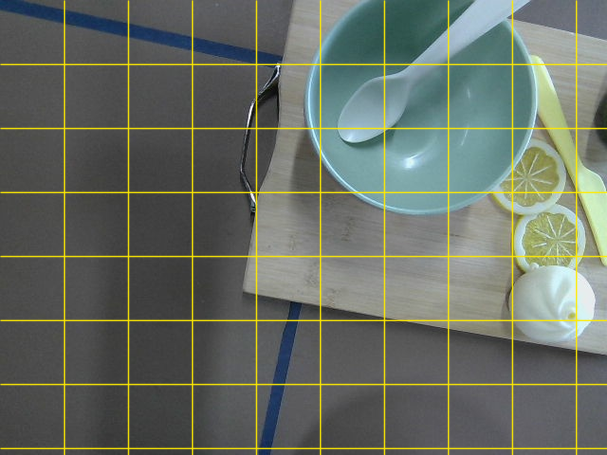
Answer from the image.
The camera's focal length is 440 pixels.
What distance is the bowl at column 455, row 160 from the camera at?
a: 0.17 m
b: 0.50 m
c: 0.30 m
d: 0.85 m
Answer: c: 0.30 m
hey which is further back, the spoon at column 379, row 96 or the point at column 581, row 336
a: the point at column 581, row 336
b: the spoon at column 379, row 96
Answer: a: the point at column 581, row 336
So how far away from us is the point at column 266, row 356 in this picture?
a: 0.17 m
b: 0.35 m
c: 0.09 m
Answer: b: 0.35 m
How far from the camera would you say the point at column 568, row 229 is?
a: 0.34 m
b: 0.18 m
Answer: a: 0.34 m
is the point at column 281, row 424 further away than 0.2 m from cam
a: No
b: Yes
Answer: b: Yes
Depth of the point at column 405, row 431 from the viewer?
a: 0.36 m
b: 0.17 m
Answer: a: 0.36 m
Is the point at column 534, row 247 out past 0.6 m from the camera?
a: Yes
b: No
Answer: b: No
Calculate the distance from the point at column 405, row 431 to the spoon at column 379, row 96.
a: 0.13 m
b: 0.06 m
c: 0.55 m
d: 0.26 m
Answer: d: 0.26 m
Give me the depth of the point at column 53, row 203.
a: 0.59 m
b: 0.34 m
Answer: b: 0.34 m
